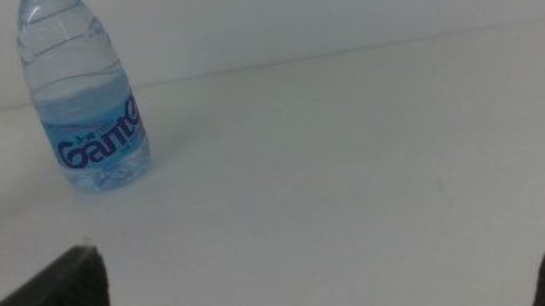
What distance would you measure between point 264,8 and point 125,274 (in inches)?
11.61

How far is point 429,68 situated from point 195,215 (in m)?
0.248

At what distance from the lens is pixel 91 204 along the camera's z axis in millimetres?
495

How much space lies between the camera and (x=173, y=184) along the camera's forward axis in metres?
0.497

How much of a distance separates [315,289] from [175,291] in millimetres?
80

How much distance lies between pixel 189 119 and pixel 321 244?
215mm

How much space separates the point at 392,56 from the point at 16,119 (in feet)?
1.154

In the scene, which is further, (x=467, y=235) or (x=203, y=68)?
(x=203, y=68)

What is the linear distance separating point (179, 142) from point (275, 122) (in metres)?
0.077

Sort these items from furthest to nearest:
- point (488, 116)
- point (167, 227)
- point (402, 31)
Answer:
point (402, 31), point (488, 116), point (167, 227)

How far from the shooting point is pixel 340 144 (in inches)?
19.84

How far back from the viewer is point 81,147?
0.483 metres

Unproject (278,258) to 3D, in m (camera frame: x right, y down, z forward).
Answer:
(0.004, 0.061, 0.405)

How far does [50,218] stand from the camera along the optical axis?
0.491 metres

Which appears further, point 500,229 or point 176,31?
point 176,31

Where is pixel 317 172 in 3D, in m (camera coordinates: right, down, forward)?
(0.031, 0.013, 0.476)

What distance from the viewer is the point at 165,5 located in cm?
61.7

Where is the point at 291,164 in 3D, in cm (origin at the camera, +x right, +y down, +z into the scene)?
(1.3, 0.8, 49.3)

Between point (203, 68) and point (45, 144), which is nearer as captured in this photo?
point (45, 144)

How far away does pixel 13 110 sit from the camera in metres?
0.671

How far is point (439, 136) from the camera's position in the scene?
488mm

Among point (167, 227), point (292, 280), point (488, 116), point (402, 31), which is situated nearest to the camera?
point (292, 280)

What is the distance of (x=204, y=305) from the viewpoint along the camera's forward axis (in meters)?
0.382
